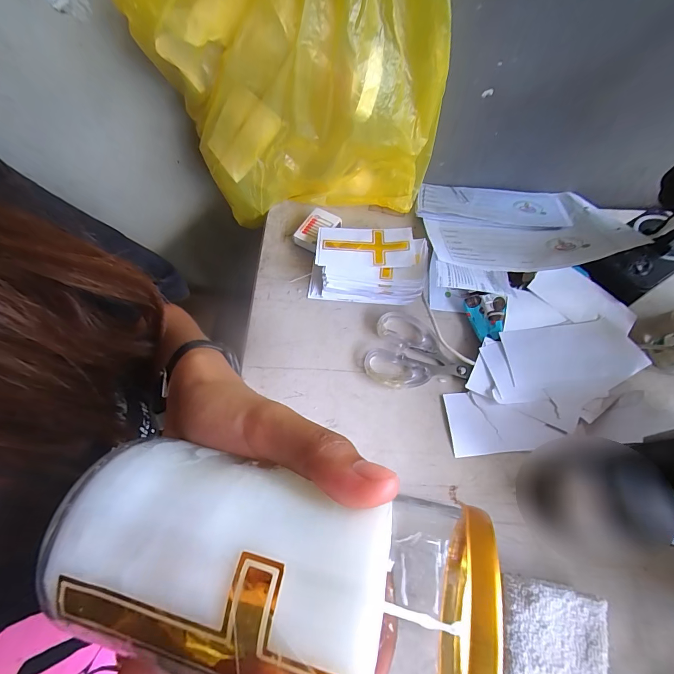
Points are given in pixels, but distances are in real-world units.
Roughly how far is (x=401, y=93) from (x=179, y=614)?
407 mm

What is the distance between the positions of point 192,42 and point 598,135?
18.38 inches

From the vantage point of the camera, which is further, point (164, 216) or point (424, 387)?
point (164, 216)

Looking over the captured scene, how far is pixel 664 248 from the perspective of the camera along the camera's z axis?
0.375 meters

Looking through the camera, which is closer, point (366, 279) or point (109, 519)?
point (109, 519)

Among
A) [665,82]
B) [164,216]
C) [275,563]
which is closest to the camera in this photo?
[275,563]

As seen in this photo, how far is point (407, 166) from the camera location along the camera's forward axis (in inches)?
16.01

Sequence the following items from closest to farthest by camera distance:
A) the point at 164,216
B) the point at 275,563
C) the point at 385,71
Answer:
the point at 275,563 → the point at 385,71 → the point at 164,216

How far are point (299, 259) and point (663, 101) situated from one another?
441 millimetres

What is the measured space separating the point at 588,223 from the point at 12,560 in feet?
1.845

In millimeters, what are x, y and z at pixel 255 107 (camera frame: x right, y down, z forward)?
(-83, -235, 359)

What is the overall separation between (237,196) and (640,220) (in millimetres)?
483

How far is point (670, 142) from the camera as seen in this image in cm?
41.8

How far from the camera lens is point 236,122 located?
37.7 centimetres

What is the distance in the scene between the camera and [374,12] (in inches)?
11.45

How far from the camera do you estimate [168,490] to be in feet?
0.388

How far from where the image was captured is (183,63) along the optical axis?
1.117 feet

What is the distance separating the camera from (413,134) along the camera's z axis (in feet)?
1.194

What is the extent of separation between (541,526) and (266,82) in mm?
479

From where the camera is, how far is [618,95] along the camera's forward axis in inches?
15.39

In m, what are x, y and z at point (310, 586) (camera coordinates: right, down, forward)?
(-0.007, 0.068, 0.095)

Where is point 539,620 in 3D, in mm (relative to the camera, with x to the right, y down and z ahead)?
(151, 211, 261)

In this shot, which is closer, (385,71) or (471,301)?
(385,71)
